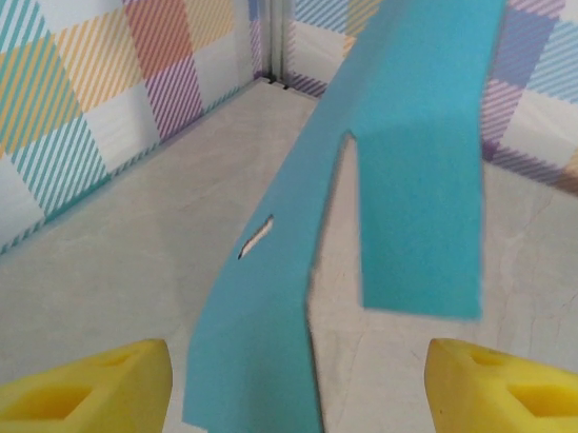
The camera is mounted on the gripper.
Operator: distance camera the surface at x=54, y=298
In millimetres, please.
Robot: ~385 mm
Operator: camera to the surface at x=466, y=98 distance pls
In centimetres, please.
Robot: ~7.0 cm
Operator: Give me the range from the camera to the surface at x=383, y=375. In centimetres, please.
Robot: ~34.2 cm
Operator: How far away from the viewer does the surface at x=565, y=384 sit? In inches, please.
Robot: ~2.7 in
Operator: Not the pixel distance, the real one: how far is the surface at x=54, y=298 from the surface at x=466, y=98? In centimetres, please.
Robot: ~41.2 cm
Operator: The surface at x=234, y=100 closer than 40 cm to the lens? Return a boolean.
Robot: False
